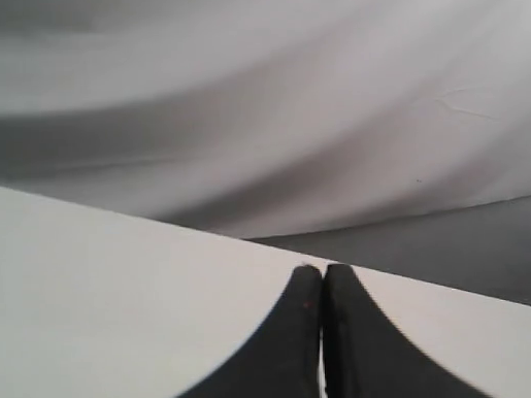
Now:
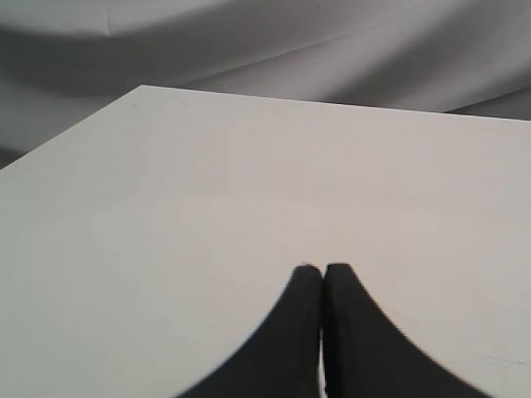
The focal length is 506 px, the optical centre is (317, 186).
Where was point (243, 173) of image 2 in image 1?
[74, 301]
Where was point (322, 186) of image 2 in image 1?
[156, 322]
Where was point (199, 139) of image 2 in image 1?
[32, 254]
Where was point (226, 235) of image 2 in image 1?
[39, 379]
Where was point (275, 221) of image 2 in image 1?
[99, 363]
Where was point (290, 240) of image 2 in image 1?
[110, 388]
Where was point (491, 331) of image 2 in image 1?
out of view
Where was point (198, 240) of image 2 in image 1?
[6, 384]
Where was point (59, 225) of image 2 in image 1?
out of view
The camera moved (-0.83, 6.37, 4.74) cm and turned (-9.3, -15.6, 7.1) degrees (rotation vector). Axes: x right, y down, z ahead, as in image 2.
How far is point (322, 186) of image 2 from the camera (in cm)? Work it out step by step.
In image 1: (156, 322)
Lens distortion: small
With the camera's turn undone = (156, 322) rotated by (9.3, 15.6, -7.1) degrees = (313, 242)
Parallax in y = 242 - 186 = 56 px
Pixels from centre = 242 - 186 = 56 px
Depth = (focal length * move down - pixels from centre * move ahead) / parallax = (506 * 6.37 - 56 * 4.74) / 56 = (3223.22 - 265.44) / 56 = 2957.78 / 56 = 52.8 cm
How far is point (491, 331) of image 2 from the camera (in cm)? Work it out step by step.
In image 1: out of view, so can't triangulate
Depth: about 36.0 cm
